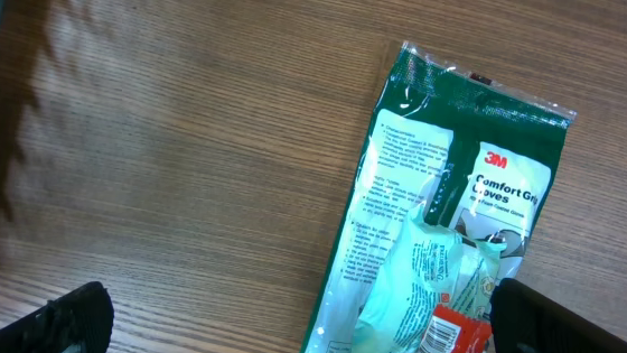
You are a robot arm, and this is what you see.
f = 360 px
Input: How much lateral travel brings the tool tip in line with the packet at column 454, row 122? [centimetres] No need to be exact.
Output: Roughly 10 centimetres right for the packet at column 454, row 122.
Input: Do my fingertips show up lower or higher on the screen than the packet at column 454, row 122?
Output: The fingertips are lower in the photo.
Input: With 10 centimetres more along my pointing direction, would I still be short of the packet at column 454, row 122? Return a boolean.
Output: True
